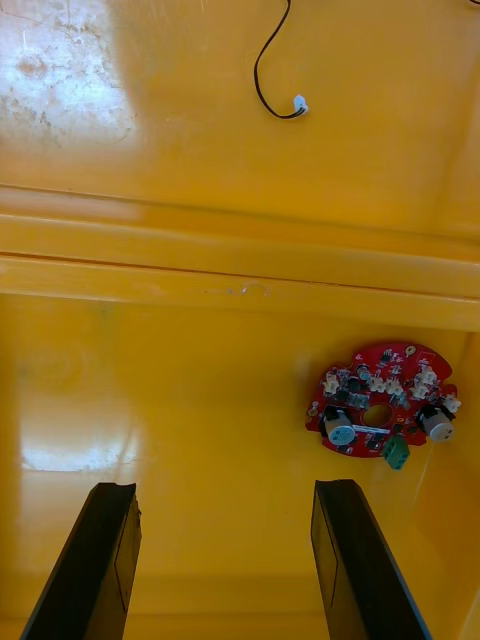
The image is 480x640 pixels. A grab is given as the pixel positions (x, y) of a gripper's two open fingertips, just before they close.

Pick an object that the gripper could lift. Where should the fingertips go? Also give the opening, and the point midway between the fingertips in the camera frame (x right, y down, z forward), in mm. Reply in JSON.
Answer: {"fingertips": [[326, 449], [383, 327]], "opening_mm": 90, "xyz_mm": [77, 51, 245]}

